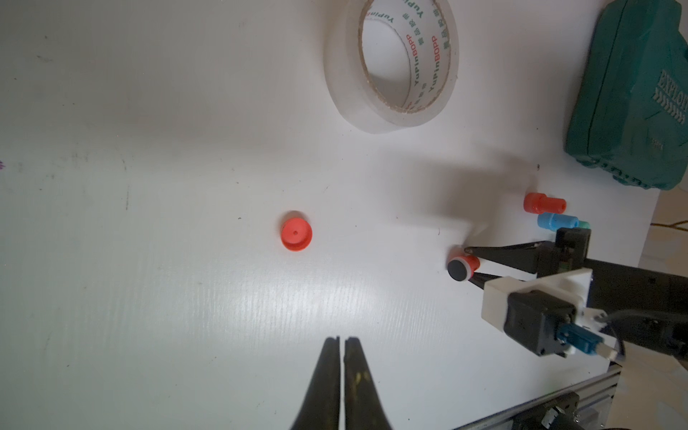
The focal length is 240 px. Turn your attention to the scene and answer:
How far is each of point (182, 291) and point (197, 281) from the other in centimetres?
1.2

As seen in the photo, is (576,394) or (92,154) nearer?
(92,154)

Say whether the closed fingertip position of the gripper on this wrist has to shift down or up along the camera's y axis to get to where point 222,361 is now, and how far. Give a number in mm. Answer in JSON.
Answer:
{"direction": "down", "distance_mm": 65}

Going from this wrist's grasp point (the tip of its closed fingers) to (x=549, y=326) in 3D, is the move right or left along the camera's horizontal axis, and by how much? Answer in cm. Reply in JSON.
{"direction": "right", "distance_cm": 14.4}

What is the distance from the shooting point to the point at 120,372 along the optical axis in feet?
0.567

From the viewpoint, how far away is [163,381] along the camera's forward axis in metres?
0.185

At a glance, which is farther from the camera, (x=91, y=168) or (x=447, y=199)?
(x=447, y=199)

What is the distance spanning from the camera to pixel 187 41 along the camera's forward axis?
15.8 centimetres

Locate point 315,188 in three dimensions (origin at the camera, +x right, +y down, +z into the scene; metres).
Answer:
(-0.024, -0.021, 0.207)

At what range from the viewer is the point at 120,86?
0.487 ft

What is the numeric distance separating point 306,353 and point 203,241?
0.448 feet

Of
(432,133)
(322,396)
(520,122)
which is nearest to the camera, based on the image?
(322,396)

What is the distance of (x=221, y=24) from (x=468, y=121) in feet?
0.792

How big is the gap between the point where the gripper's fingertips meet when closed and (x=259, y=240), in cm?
12.5

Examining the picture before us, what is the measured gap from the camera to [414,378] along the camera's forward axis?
29.4 cm

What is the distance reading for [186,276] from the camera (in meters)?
0.179

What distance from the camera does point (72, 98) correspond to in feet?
0.463

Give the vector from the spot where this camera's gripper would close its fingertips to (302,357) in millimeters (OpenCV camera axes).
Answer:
(-39, 77, 133)

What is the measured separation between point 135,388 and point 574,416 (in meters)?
0.736

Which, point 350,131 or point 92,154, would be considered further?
point 350,131

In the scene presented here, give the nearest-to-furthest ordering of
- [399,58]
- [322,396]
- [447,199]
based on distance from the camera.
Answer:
[322,396] → [399,58] → [447,199]

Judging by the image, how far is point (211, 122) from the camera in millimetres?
170

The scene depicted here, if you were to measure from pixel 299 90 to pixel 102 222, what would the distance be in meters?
0.159

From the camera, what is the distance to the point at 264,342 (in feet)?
0.694

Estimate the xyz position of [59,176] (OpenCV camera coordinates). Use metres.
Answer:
(-0.171, -0.022, 0.144)

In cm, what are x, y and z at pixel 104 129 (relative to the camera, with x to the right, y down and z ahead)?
(-14.8, -5.0, 14.9)

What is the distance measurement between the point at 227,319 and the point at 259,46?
0.198 metres
